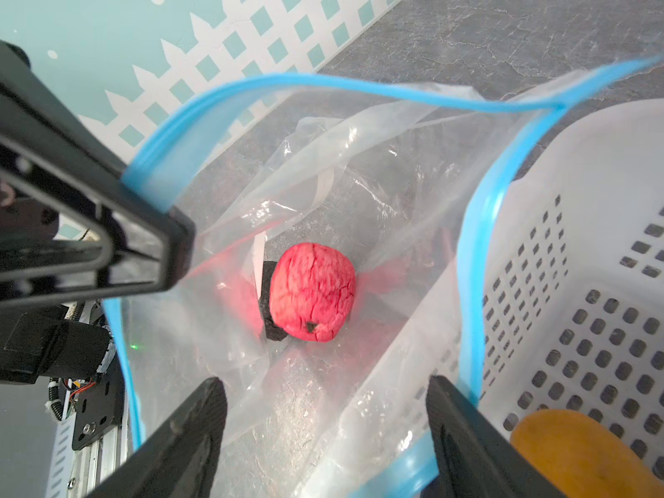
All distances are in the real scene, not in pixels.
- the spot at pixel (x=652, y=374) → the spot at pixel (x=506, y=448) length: 18.1 centimeters
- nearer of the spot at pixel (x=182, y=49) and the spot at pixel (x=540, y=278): the spot at pixel (x=540, y=278)
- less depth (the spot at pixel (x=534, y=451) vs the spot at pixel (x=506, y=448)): the spot at pixel (x=506, y=448)
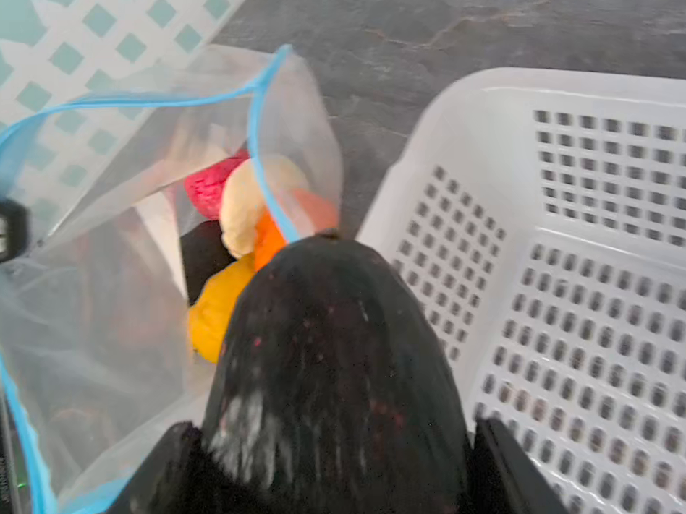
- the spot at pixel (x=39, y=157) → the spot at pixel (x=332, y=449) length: 14.4 centimeters
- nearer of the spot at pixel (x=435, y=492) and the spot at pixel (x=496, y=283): the spot at pixel (x=435, y=492)
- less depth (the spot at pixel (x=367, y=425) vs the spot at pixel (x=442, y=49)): the spot at pixel (x=367, y=425)
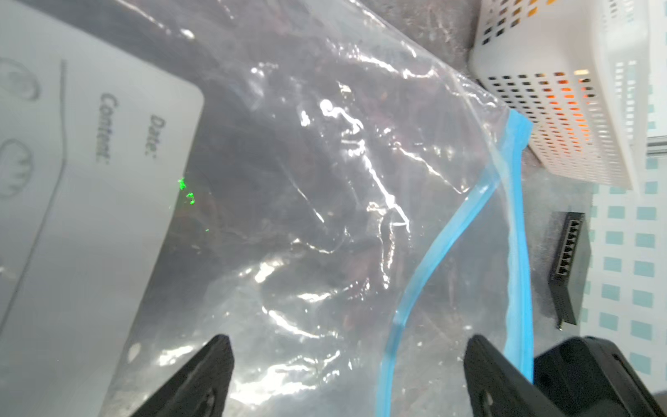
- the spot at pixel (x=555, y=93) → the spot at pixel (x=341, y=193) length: 21.5 centimeters
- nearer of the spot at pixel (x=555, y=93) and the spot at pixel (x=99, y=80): the spot at pixel (x=99, y=80)
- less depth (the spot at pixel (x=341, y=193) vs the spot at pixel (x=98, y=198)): the spot at pixel (x=98, y=198)
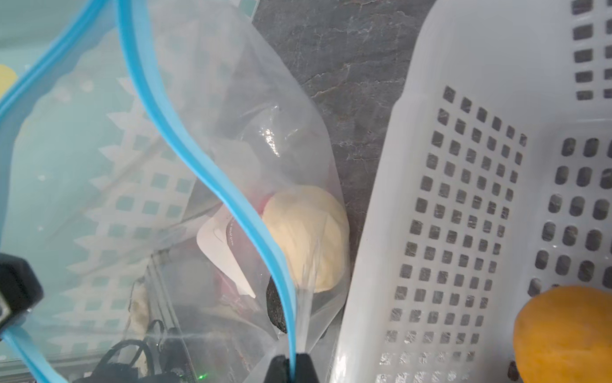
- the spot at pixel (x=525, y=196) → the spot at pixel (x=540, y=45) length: 8.1 centimeters
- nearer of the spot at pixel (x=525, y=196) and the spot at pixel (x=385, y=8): the spot at pixel (x=525, y=196)
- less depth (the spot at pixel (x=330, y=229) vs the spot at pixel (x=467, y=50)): the spot at pixel (x=467, y=50)
